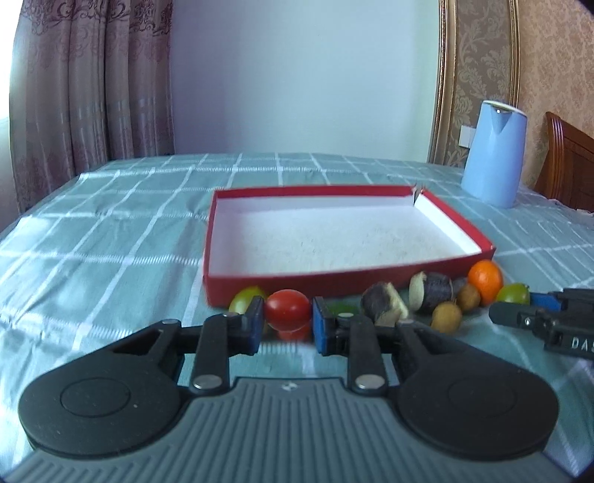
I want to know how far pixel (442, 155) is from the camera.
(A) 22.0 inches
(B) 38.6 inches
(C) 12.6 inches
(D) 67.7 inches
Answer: (B)
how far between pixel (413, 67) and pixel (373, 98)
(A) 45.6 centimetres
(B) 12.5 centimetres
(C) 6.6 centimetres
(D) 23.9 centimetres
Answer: (D)
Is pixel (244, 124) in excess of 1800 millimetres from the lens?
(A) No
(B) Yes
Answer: (A)
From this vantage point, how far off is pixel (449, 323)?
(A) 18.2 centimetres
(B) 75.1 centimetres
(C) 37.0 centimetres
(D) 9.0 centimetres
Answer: (A)
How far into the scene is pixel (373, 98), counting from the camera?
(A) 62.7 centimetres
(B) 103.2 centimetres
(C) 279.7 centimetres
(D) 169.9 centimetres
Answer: (B)
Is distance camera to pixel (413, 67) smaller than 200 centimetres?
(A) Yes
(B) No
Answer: (A)
